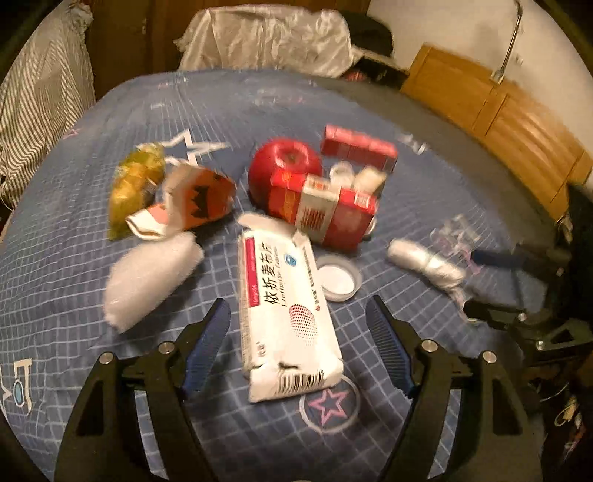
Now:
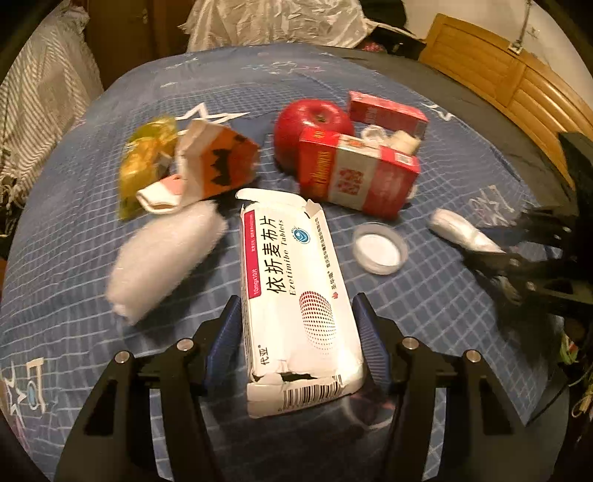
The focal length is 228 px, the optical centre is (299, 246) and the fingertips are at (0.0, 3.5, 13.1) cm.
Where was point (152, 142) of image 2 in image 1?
[141, 170]
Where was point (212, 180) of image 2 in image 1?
[192, 213]
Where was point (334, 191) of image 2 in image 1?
[300, 227]
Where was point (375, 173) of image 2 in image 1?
[335, 212]
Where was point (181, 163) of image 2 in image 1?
[167, 198]
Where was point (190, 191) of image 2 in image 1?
[174, 223]
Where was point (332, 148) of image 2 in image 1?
[298, 189]
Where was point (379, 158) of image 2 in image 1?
[338, 200]
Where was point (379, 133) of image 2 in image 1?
[347, 171]
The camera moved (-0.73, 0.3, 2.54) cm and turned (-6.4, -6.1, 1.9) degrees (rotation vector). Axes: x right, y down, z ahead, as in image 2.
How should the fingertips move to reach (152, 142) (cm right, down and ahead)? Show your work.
Match in image 1: (141, 170)
Lens distortion: too large to triangulate
Depth by eye ≈ 15.8 cm
Right of the camera ≈ -13.2 cm
Down from the camera ≈ -9.3 cm
Offset = (right, down, depth) - fingertips = (-13.2, -9.3, 15.8) - (0.0, 3.5, 13.1) = (-13.2, -12.8, 2.7) cm
If I closed now, would that point be between the fingertips? no
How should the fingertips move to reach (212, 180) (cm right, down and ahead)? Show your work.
Match in image 1: (192, 213)
Lens distortion: too large to triangulate
Depth by eye ≈ 13.7 cm
Right of the camera ≈ -5.6 cm
Down from the camera ≈ -4.3 cm
Offset = (right, down, depth) - fingertips = (-5.6, -4.3, 13.7) - (0.0, 3.5, 13.1) = (-5.6, -7.8, 0.6) cm
If I closed now, would that point be between the fingertips? no
